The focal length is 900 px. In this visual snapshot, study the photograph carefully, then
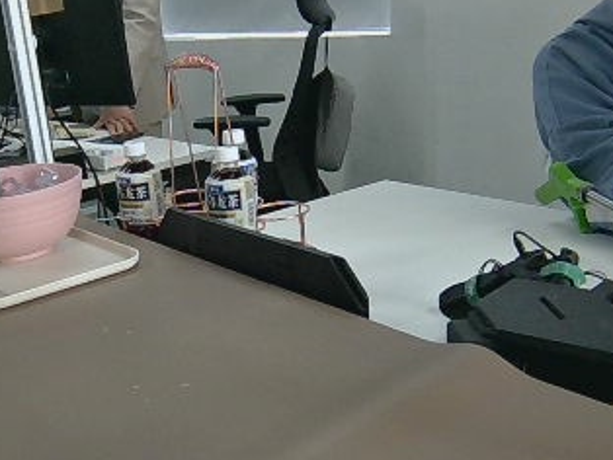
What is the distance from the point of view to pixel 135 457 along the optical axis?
25.31 inches

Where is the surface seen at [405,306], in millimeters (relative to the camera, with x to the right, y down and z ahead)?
(124, 98, 1157)

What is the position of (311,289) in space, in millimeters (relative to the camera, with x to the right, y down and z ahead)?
(5, 62, 938)

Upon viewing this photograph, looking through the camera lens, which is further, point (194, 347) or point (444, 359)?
point (194, 347)

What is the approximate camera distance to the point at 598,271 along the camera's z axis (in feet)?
4.038

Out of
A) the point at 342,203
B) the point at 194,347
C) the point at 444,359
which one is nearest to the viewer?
the point at 444,359

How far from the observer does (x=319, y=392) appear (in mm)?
727

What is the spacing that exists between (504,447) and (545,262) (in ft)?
1.336

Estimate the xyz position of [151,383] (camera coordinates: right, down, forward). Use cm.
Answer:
(-13.3, 13.2, 76.3)

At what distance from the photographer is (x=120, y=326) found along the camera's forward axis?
0.894 meters

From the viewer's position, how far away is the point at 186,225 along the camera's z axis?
112.1 cm

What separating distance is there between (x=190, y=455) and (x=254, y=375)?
0.133 meters

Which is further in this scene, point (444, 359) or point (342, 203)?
point (342, 203)

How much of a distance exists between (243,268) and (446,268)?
1.208 feet

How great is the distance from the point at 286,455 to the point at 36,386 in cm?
26.3

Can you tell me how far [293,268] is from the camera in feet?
3.138

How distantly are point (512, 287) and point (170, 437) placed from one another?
0.367 metres

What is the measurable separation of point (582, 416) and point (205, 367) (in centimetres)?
31.1

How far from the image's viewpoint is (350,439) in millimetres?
650

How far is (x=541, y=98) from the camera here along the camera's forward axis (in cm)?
143.3

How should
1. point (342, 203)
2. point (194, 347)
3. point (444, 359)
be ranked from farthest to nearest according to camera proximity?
1. point (342, 203)
2. point (194, 347)
3. point (444, 359)

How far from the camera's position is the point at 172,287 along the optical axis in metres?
1.001
